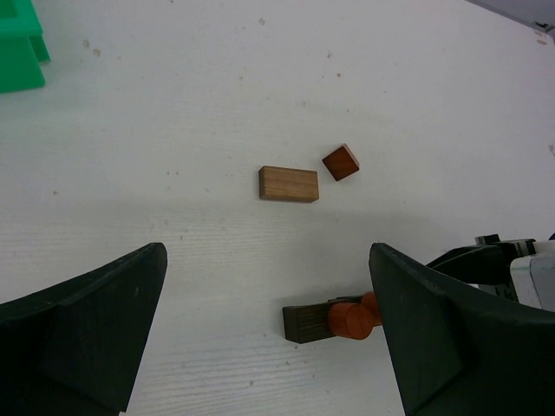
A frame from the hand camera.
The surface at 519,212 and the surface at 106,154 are 57.8 centimeters apart.
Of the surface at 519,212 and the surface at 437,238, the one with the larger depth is the surface at 519,212.
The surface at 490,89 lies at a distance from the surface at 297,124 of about 41.0 centimeters.
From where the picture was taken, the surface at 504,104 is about 58.5 centimeters away.
